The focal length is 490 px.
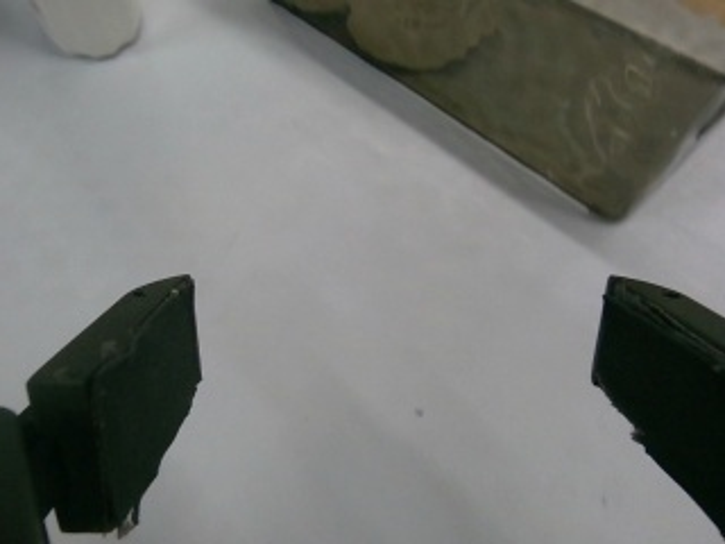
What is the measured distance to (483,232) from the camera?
21.8 cm

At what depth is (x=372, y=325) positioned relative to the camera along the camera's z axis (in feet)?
0.631

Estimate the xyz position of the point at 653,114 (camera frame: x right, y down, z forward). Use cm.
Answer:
(10.4, -5.6, 17.7)

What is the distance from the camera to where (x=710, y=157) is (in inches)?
9.79

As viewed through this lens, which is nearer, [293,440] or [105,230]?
[293,440]

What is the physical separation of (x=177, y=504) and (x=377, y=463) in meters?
0.065

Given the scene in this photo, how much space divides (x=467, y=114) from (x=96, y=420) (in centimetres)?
22.5

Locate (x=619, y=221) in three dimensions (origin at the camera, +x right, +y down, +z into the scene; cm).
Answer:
(11.6, -2.3, 22.4)

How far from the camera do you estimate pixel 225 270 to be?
0.667 ft

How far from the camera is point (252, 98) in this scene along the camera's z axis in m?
0.262

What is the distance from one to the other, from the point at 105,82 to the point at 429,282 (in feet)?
0.689

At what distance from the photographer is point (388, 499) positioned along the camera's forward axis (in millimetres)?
159

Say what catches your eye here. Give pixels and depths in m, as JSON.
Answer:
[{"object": "tray", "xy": [599, 103], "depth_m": 0.190}, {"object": "white bottle", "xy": [87, 23], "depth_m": 0.259}]

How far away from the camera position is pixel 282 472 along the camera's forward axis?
6.39 inches

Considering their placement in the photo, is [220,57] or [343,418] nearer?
[343,418]

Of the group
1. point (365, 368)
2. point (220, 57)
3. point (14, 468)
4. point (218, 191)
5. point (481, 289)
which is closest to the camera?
point (14, 468)

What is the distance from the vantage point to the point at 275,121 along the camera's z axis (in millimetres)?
253

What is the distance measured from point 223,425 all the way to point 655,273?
7.28 inches
